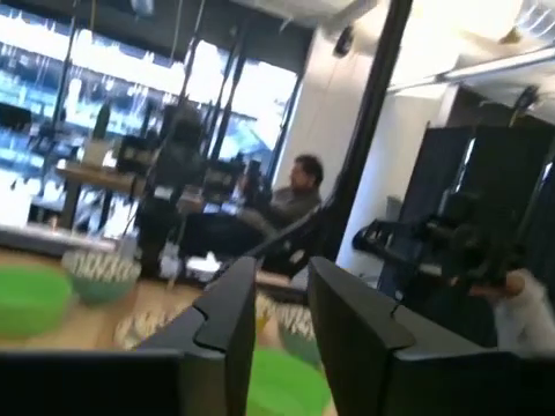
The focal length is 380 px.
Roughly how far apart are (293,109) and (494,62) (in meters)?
1.725

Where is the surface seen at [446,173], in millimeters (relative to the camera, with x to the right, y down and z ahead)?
(1341, -271, 3083)

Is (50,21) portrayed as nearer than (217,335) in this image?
No

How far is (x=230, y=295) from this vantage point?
0.079 metres

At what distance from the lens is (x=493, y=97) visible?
134.34 inches

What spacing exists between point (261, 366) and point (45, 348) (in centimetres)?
26.2

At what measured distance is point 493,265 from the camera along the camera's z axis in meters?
0.701

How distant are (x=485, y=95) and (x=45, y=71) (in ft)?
12.955

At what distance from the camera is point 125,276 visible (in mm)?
586

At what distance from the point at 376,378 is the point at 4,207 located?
12.524ft

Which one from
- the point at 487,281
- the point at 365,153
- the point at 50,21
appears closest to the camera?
the point at 487,281

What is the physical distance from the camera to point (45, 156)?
3.305m

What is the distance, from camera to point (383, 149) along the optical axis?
379.2 centimetres

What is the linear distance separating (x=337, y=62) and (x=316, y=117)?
1.896 ft

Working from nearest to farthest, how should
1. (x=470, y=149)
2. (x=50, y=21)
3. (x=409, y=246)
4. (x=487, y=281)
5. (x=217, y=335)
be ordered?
(x=217, y=335)
(x=487, y=281)
(x=409, y=246)
(x=470, y=149)
(x=50, y=21)

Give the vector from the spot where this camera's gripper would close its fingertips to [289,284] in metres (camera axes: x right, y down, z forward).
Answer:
(0.025, 0.161, 0.777)

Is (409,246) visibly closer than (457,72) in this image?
Yes

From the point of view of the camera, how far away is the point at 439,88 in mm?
3679

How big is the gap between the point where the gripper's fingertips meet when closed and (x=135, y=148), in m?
0.525

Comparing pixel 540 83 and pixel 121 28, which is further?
pixel 121 28

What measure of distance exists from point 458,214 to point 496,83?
9.897 feet

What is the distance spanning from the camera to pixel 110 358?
1.33 inches

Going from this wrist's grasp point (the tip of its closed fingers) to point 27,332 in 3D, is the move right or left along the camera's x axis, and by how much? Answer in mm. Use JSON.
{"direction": "left", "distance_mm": 304}

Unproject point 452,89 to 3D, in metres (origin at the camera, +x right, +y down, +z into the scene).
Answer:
(1.556, -1.059, 3.462)

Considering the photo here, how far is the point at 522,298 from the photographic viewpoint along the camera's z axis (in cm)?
68.8

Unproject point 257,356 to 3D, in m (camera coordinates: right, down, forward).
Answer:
(-0.027, 0.189, 0.474)

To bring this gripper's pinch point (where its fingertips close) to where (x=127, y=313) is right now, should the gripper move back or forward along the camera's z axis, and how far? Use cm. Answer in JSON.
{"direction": "forward", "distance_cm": 44.5}
